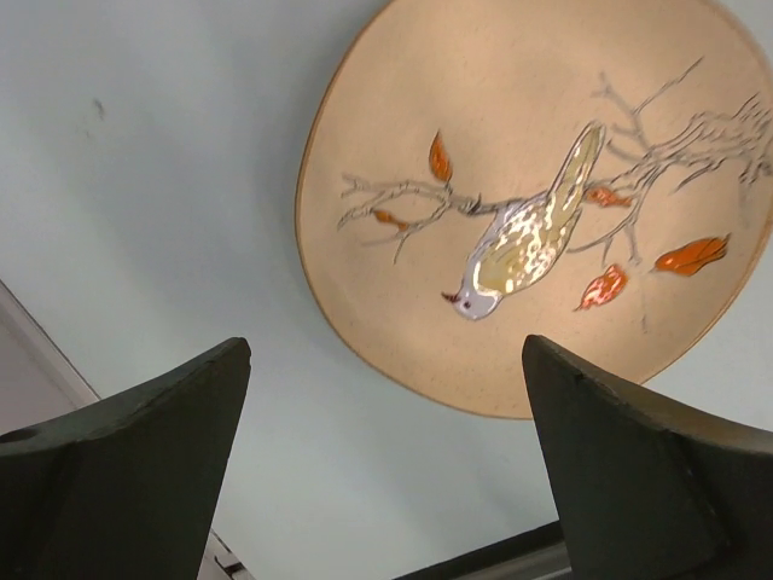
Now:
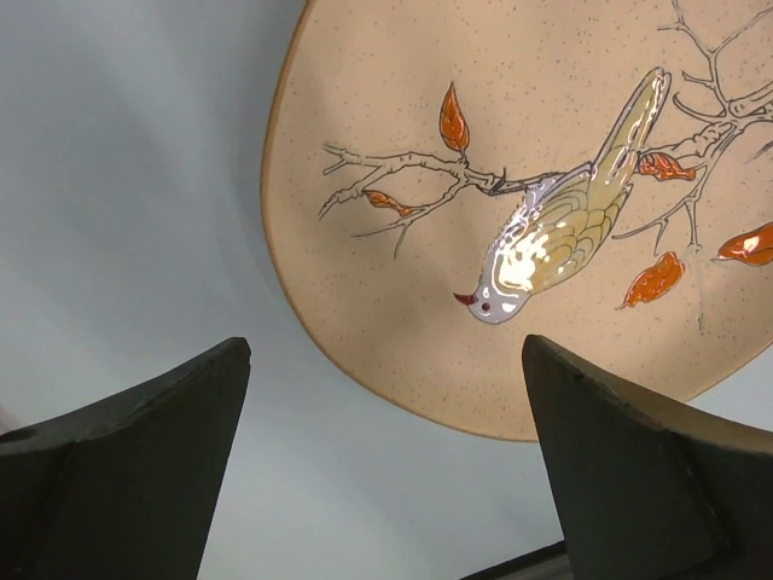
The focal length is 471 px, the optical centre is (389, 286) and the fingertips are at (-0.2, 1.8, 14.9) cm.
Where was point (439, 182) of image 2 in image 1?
[429, 204]
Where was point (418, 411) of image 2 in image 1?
[411, 387]
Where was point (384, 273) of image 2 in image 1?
[386, 275]
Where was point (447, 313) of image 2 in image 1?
[436, 309]
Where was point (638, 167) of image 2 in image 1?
[585, 196]
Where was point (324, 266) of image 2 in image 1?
[340, 267]
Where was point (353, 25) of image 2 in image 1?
[366, 88]
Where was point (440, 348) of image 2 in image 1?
[430, 337]
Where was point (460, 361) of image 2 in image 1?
[447, 349]
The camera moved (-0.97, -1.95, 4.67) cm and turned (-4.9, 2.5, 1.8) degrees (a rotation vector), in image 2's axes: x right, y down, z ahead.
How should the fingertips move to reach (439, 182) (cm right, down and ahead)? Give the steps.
Same point in image 1: (429, 204)
Lens distortion: small
Corrected for the turn = (429, 204) rotated by (4.9, -2.5, -1.8) degrees = (406, 161)
Parallax in x = 406 - 439 = -33 px
Pixels from centre = 406 - 389 = 17 px
Depth = (focal length * move right - pixels from centre * move ahead) / parallax = (471 * (-0.97) - 17 * 4.67) / (-33) = (-456.87 - 79.39) / (-33) = -536.26 / (-33) = 16.3 cm
Right of the camera = (x - centre x) * depth / focal length = (439 - 389) * 16.3 / 471 = 1.7 cm
Down from the camera = (y - centre y) * depth / focal length = (182 - 286) * 16.3 / 471 = -3.6 cm
Offset = (right, down, depth) - fingertips = (1.7, -3.6, 16.3) - (-0.2, 1.8, 14.9) = (1.9, -5.4, 1.4) cm
Is that point where the fingertips would close? no
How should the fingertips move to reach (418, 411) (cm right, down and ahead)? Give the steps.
Same point in image 1: (411, 387)
Lens distortion: small
Corrected for the turn = (411, 387) rotated by (4.9, -2.5, -1.8) degrees = (393, 345)
Parallax in y = 345 - 411 = -66 px
Pixels from centre = 345 - 286 = 59 px
Depth = (focal length * move down - pixels from centre * move ahead) / parallax = (471 * (-1.95) - 59 * 4.67) / (-66) = (-918.45 - 275.53) / (-66) = -1193.98 / (-66) = 18.1 cm
Right of the camera = (x - centre x) * depth / focal length = (418 - 389) * 18.1 / 471 = 1.1 cm
Down from the camera = (y - centre y) * depth / focal length = (411 - 286) * 18.1 / 471 = 4.8 cm
Offset = (right, down, depth) - fingertips = (1.1, 4.8, 18.1) - (-0.2, 1.8, 14.9) = (1.3, 3.0, 3.2) cm
Is that point where the fingertips would close? no
